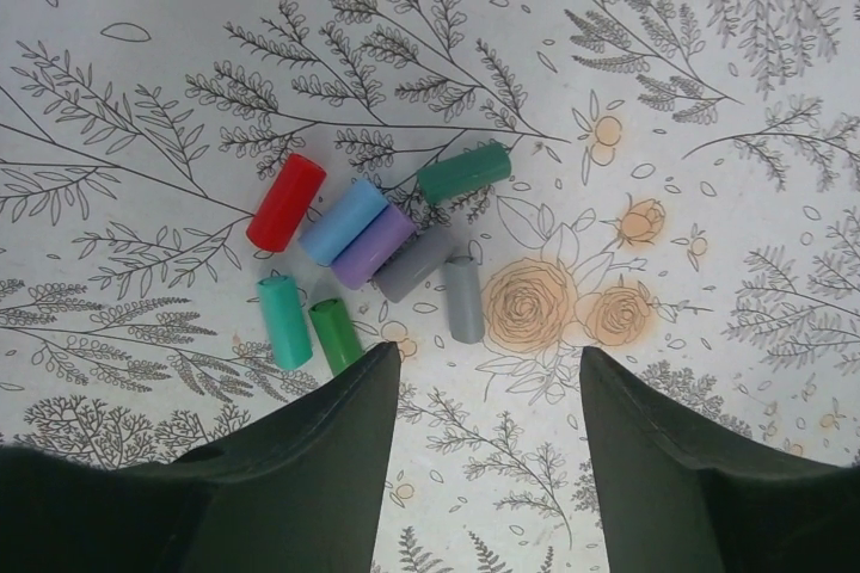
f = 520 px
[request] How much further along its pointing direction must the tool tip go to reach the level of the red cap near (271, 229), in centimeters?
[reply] 3.5 centimeters
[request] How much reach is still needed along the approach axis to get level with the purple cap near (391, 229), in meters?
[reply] 0.042 meters
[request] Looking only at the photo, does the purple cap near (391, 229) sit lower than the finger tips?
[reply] no
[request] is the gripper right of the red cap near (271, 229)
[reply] yes
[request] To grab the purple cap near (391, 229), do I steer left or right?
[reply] left
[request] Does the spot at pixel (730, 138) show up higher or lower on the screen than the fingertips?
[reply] higher
